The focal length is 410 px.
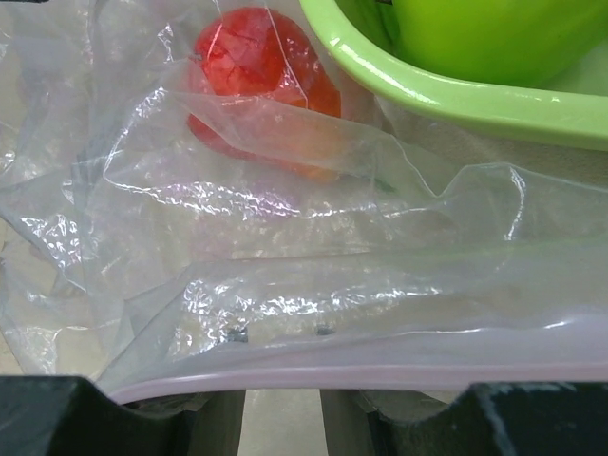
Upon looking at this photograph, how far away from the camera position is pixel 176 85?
0.714 feet

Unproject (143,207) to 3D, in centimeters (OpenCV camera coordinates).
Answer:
(-8.7, -1.1, 22.1)

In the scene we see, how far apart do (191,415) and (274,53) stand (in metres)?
0.172

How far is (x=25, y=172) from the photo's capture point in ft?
0.863

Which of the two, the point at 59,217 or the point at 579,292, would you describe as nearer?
the point at 579,292

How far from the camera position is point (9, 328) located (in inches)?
9.77

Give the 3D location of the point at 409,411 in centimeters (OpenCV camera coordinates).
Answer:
(1.8, 3.1, 6.9)

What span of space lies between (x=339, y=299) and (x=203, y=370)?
10.1 centimetres

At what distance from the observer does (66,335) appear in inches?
9.21

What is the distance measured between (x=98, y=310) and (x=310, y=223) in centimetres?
13.2

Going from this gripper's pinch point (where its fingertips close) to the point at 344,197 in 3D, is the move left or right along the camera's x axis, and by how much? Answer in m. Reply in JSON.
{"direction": "right", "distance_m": 0.028}

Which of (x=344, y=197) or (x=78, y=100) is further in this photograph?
(x=78, y=100)

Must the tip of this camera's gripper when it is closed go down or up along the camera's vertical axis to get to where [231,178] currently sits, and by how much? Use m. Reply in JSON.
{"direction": "up", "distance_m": 0.063}

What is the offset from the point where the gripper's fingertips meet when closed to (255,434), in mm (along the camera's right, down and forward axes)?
(-13, 56, 39)

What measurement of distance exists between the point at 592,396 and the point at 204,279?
0.608 feet

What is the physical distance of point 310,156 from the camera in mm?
200

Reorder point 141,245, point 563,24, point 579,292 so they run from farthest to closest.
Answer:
point 141,245
point 579,292
point 563,24

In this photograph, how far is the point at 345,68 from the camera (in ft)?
0.348

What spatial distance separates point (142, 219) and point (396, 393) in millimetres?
179

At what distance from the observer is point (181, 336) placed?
19.7 centimetres

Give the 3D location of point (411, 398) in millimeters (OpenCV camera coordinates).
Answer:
(20, 33, 79)

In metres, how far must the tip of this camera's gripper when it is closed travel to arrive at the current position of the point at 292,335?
0.042

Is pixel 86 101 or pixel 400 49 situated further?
pixel 86 101

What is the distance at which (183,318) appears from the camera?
199 millimetres

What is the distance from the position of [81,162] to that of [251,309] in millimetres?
144

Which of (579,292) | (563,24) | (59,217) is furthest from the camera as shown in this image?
(59,217)

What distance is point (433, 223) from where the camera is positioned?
0.190 meters
